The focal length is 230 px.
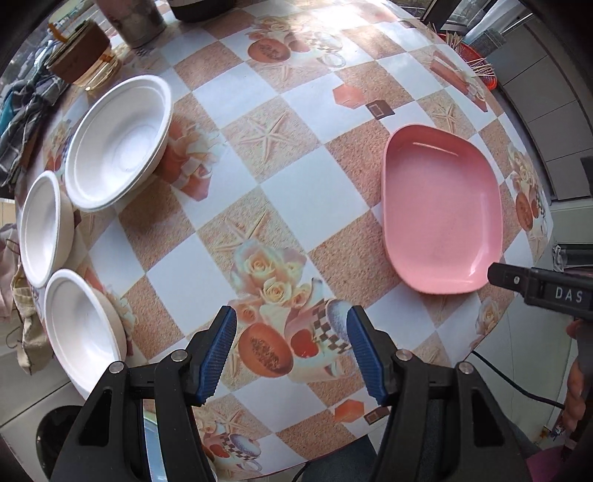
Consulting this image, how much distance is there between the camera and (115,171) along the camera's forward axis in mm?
166

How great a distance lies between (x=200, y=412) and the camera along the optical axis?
0.17 metres

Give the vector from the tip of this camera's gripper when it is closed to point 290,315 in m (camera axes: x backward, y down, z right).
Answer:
(-0.039, 0.014, 0.000)

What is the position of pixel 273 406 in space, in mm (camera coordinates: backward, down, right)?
(-170, 138, -16)

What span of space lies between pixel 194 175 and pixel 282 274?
0.11 meters

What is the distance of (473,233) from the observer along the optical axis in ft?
0.56

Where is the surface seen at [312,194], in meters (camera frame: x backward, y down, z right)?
(-0.169, -0.043, 0.016)

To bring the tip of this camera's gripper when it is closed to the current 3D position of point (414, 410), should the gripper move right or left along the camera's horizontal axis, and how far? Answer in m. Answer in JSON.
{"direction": "right", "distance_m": 0.035}

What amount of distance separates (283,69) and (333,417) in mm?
332

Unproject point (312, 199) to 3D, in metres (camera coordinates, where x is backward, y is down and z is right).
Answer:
(-0.169, -0.040, 0.016)

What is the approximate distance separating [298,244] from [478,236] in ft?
0.60

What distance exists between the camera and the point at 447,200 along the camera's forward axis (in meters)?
0.17

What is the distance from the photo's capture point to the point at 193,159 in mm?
167

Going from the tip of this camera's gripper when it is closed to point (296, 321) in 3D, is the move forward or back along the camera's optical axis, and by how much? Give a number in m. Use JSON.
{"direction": "forward", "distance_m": 0.039}

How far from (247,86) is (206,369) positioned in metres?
0.22

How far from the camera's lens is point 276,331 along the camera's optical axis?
17.0 cm

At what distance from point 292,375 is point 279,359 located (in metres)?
0.02

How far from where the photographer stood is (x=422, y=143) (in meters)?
0.17

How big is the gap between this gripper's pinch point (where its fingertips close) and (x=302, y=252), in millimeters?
53

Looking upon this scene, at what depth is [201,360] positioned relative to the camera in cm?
7.0

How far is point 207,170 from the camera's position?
0.17 metres

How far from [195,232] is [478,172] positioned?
0.904 ft
